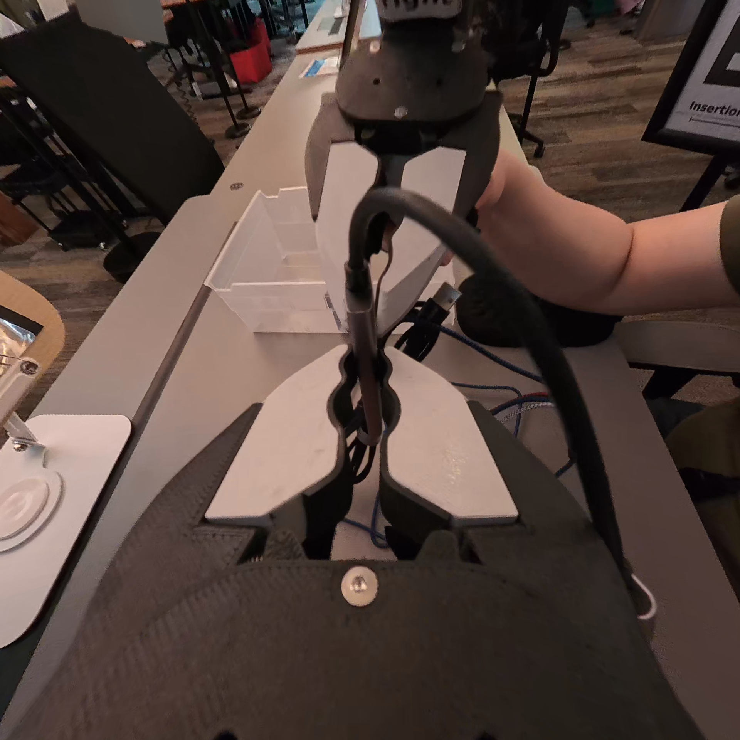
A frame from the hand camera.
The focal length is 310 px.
Q: What depth does the camera see the hub near x=362, y=360 at?
A: About 11.8cm.
Q: Tell me: the surface at x=10, y=389 or the surface at x=10, y=438, which is nearer the camera?
A: The surface at x=10, y=389 is nearer.
Q: The surface at x=33, y=199 — depth?
A: Looks like 252.9cm.
